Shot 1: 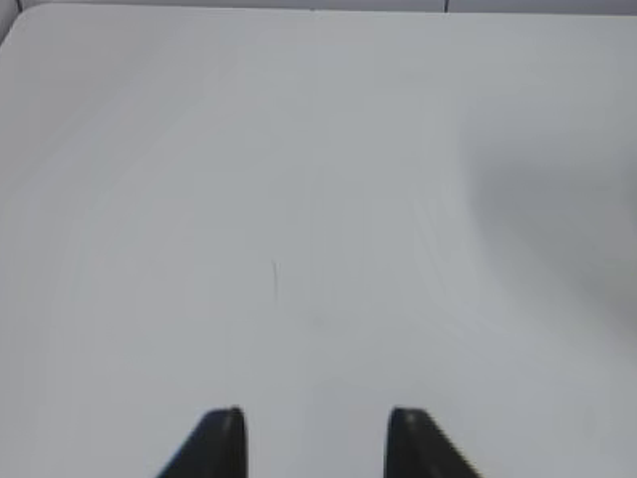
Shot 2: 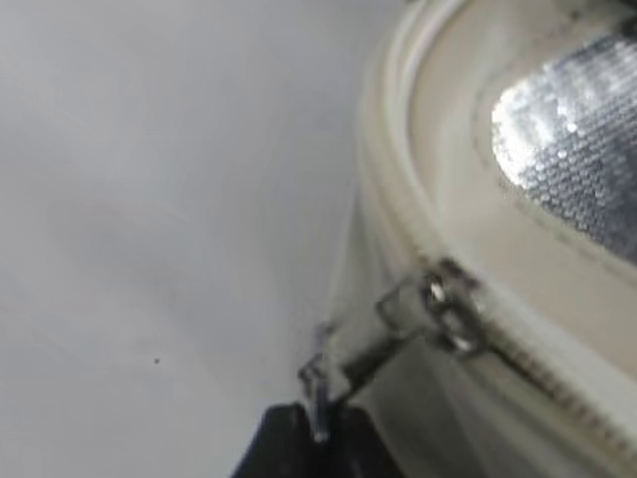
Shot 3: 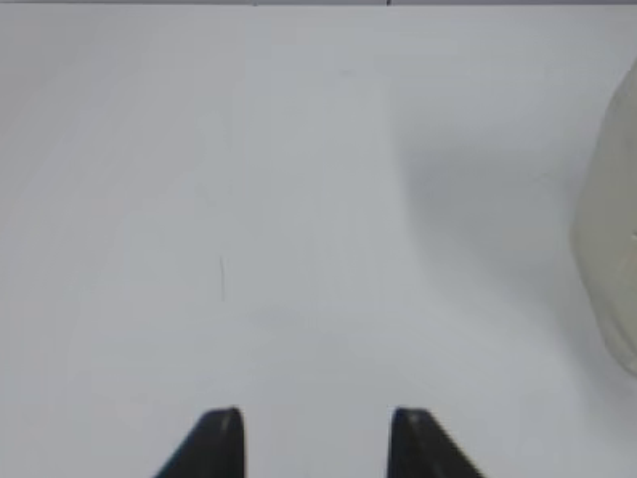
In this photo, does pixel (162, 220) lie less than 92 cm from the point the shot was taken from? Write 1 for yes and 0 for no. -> 1
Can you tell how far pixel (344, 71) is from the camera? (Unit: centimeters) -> That's 63.0 cm.
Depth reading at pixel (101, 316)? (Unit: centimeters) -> I'd say 44.5 cm.
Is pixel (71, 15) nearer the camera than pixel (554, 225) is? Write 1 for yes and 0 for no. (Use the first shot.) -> 0
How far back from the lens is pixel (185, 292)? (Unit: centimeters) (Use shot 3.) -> I'd say 46.0 cm.
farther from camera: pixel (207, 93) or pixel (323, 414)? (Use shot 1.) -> Pixel (207, 93) is further away.
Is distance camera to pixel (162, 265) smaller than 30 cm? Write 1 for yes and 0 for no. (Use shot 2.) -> 1
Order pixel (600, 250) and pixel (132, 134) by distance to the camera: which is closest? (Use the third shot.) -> Pixel (600, 250) is nearer the lens.
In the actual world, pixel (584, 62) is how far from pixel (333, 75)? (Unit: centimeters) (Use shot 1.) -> The distance is about 20.6 cm.
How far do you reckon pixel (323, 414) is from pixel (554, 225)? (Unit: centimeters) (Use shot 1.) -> They're about 20.8 cm apart.
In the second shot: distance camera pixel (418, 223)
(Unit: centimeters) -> The camera is 9.1 cm from pixel (418, 223).
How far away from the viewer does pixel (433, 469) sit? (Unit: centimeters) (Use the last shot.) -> 9.7 cm, roughly.
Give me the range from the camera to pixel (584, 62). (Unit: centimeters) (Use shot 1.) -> The camera is 65.1 cm from pixel (584, 62).
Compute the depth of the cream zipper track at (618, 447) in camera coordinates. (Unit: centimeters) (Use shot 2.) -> The camera is 8.2 cm from the cream zipper track at (618, 447).
